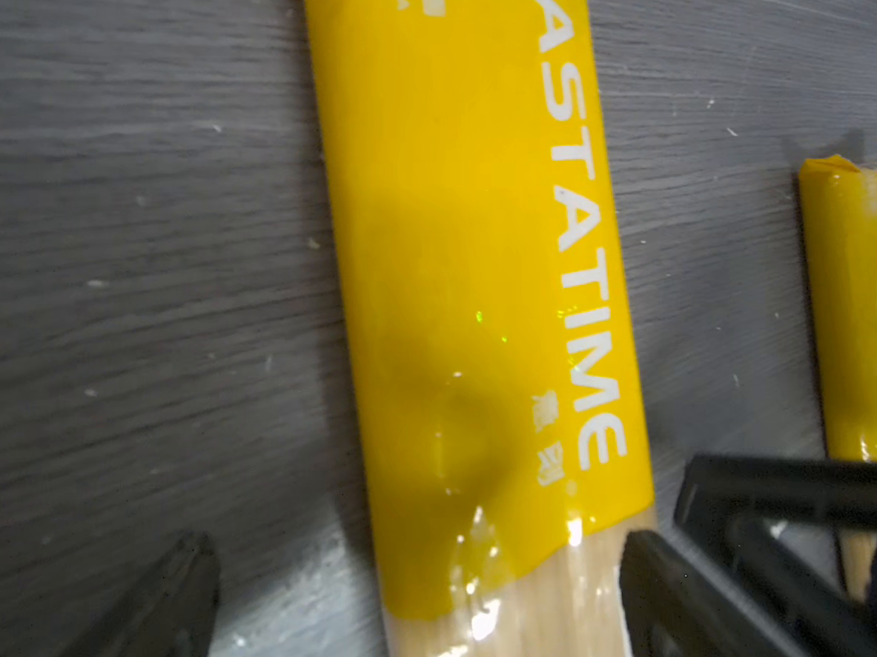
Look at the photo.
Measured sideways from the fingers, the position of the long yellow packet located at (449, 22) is 0.9 cm right.
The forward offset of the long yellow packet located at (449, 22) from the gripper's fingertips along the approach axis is 6.5 cm.
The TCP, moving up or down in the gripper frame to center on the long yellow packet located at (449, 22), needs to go 8.6 cm up.
